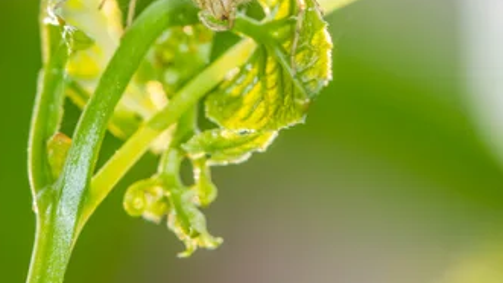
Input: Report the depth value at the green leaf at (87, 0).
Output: Around 136 mm.
